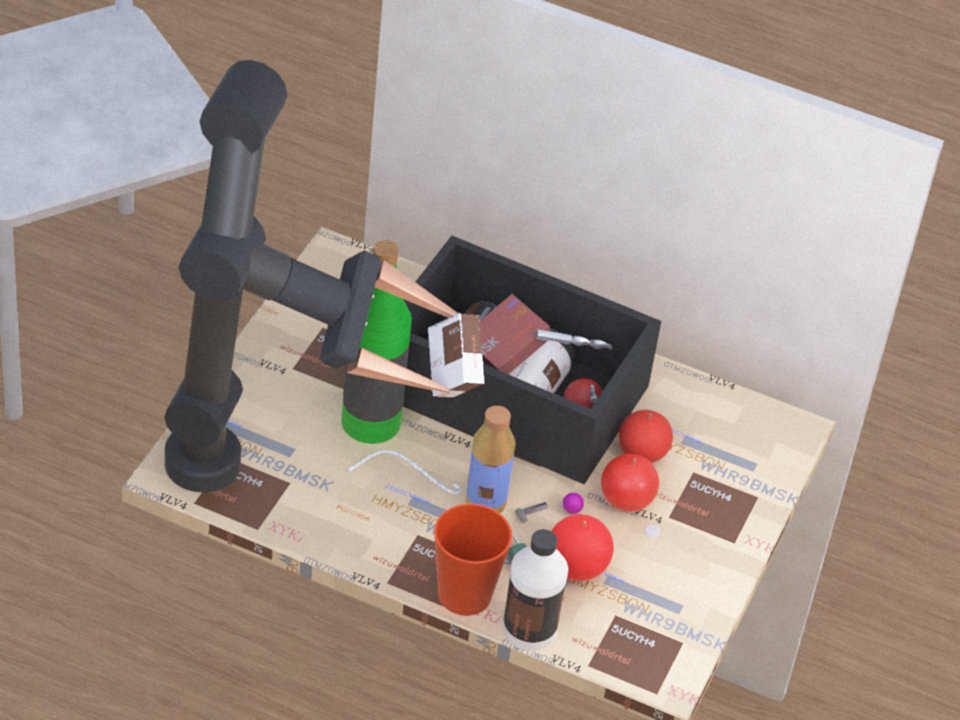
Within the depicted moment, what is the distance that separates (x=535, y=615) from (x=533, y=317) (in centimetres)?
43.5

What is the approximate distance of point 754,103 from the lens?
3291mm

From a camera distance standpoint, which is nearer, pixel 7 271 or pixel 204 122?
pixel 204 122

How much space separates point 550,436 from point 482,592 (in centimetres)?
26.0

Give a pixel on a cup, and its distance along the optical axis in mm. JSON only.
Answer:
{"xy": [470, 556], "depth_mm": 3083}

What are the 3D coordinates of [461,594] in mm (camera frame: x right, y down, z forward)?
(-22, 275, 3025)

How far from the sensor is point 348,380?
10.453 ft

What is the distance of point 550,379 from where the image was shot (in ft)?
10.711

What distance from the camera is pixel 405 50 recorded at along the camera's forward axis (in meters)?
3.484

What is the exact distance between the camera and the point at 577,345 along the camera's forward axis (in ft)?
10.692

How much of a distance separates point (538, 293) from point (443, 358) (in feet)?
1.395

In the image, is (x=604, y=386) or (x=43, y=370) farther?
(x=43, y=370)

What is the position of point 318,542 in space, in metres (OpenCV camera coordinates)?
(-0.195, 0.221, 3.120)

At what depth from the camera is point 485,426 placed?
3090 millimetres

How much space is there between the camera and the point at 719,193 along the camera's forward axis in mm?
3412

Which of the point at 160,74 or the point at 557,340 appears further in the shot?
the point at 160,74

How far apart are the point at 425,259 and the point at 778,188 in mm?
597

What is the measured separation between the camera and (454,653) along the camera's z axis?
4.037m
